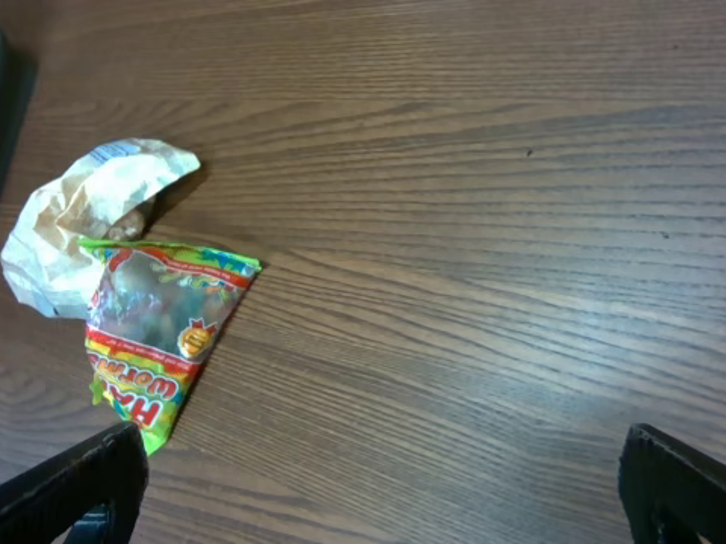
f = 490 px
* **the packet at (170, 289) left-right relation to gripper:** Left.
* **the packet at (170, 289) forward separation from the fingertips along the gripper's pointing direction:** 25.2 cm.
